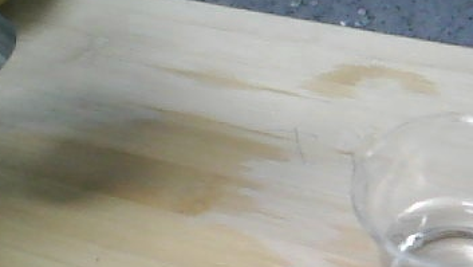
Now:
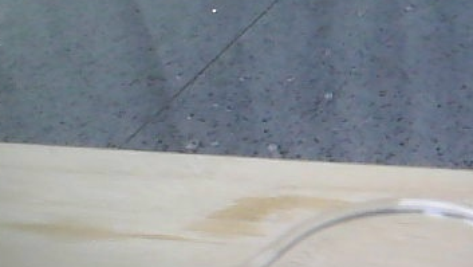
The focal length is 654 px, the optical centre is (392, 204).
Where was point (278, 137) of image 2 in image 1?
[366, 1]
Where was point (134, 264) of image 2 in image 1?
[265, 111]
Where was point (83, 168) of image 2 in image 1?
[216, 24]
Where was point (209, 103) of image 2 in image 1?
out of view
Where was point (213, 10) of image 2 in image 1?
out of view
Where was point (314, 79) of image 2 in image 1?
out of view
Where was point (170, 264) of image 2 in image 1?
[291, 114]
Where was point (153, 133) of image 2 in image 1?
out of view
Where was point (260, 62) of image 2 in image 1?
out of view
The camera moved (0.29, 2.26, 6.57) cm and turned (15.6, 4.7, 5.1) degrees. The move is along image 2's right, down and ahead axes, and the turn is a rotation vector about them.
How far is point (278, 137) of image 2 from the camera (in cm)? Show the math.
Match in image 1: (366, 1)
Lens distortion: small
With the camera's turn undone = (366, 1) rotated by (-15.6, -4.7, -5.1) degrees = (304, 190)
Parallax in y = 190 - 137 = 53 px
Pixels from centre = 190 - 204 = -14 px
Depth = (focal length * move down - pixels from centre * move ahead) / parallax = (654 * 2.26 - (-14) * 6.57) / 53 = (1478.04 - (-91.98)) / 53 = 1570.02 / 53 = 29.6 cm
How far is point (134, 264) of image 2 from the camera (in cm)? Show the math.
Match in image 1: (265, 111)
Lens distortion: small
With the camera's turn undone = (265, 111) rotated by (-15.6, -4.7, -5.1) degrees = (208, 304)
Parallax in x = 208 - 134 = 74 px
Pixels from centre = 208 - 392 = -184 px
Depth = (focal length * move right - pixels from centre * move ahead) / parallax = (654 * 0.29 - (-184) * 6.57) / 74 = (189.66 - (-1208.88)) / 74 = 1398.54 / 74 = 18.9 cm
